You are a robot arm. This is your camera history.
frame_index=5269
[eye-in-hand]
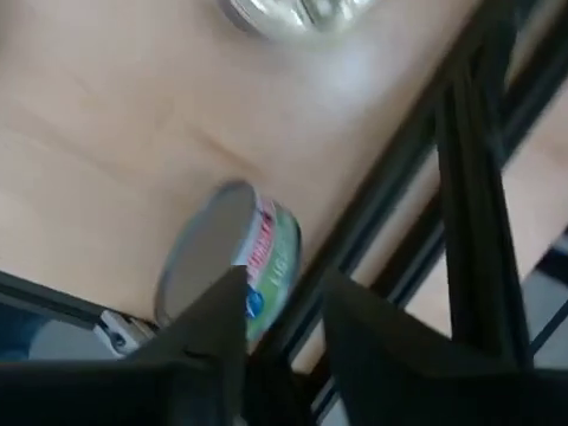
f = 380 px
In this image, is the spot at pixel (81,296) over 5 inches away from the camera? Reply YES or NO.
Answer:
YES
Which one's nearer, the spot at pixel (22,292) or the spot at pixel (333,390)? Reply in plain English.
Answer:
Of the spot at pixel (22,292) and the spot at pixel (333,390), the one in front from the camera's view is the spot at pixel (22,292).
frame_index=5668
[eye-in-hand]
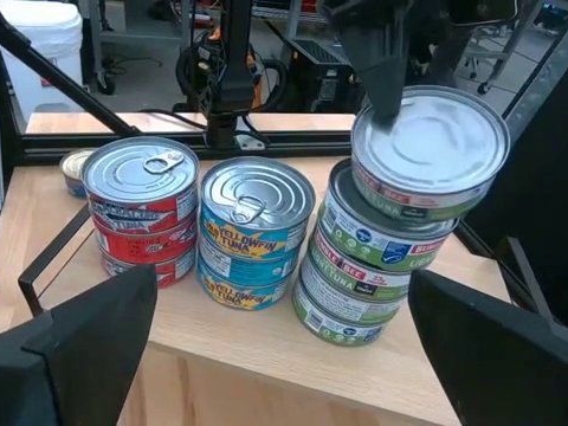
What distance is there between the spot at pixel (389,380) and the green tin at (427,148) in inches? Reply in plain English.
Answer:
The 3D distance between the spot at pixel (389,380) and the green tin at (427,148) comes to 7.0 inches.
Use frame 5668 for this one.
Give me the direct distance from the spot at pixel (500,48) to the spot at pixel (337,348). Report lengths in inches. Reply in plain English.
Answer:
The vector from the spot at pixel (500,48) to the spot at pixel (337,348) has a length of 159.2 inches.
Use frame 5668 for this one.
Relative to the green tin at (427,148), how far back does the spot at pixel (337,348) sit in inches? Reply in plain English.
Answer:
Relative to the camera, the spot at pixel (337,348) is deeper than the green tin at (427,148) by 3.2 inches.
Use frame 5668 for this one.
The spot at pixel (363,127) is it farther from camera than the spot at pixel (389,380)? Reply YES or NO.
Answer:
NO
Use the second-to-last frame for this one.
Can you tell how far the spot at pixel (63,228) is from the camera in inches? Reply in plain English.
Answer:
The depth of the spot at pixel (63,228) is 8.7 inches.
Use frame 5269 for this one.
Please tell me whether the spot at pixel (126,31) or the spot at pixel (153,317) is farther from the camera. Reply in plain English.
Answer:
Ranking the spot at pixel (126,31) and the spot at pixel (153,317) by depth, the farther comes out as the spot at pixel (153,317).
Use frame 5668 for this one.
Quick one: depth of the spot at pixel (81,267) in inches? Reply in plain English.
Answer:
Seen from the camera, the spot at pixel (81,267) lies at a depth of 12.2 inches.
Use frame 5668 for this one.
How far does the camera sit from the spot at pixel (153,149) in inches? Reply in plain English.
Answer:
The range from the camera to the spot at pixel (153,149) is 11.8 inches.
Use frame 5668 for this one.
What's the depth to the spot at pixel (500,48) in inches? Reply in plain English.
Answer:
The spot at pixel (500,48) sits 139.1 inches from the camera.
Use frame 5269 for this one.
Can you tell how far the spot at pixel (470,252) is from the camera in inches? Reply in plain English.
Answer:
The camera's distance to the spot at pixel (470,252) comes out to 7.4 inches.
